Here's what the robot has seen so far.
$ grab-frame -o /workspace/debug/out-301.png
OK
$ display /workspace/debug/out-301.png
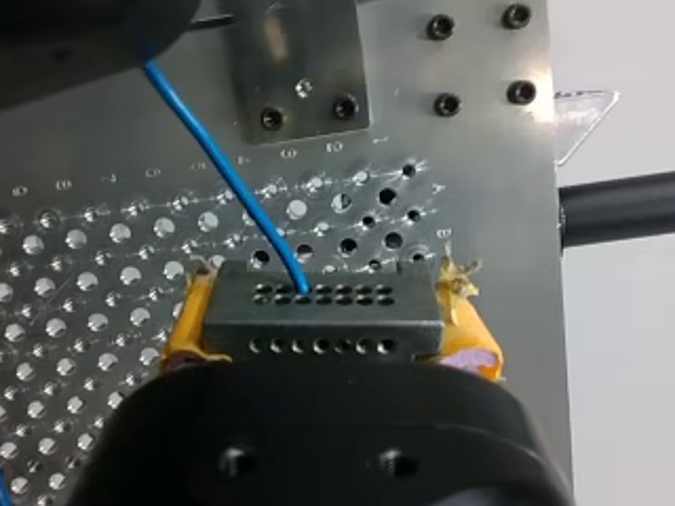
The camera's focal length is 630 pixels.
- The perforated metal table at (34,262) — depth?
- Approximately 28.9 cm.
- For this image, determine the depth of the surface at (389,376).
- It's about 8.5 cm away.
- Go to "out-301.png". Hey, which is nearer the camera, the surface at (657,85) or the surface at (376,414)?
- The surface at (376,414) is nearer.
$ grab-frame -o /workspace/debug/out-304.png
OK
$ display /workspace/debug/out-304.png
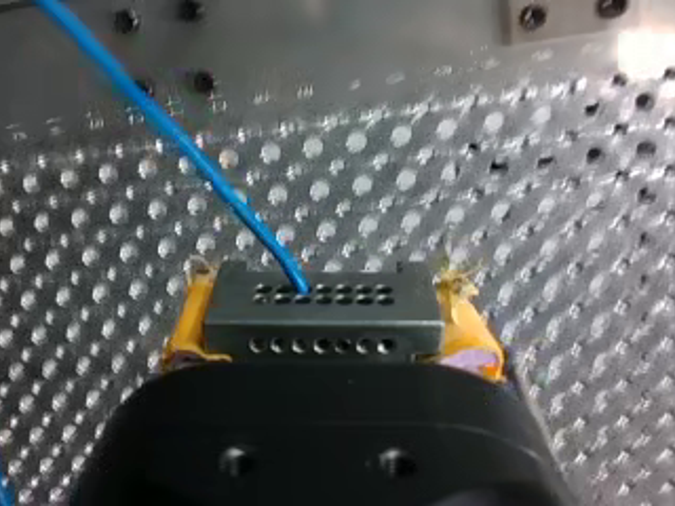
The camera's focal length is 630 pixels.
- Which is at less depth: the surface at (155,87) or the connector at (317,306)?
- The connector at (317,306) is nearer.
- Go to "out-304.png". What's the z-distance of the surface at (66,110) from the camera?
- Its depth is about 29.7 cm.
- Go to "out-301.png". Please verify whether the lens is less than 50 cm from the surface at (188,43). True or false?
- True
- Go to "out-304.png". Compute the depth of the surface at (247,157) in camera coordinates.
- Its depth is about 29.4 cm.
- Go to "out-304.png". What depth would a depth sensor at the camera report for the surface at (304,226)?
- I'd say 30.1 cm.
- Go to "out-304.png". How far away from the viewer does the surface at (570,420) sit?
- Its depth is about 31.5 cm.
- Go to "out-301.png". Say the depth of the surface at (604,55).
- Close to 29.8 cm.
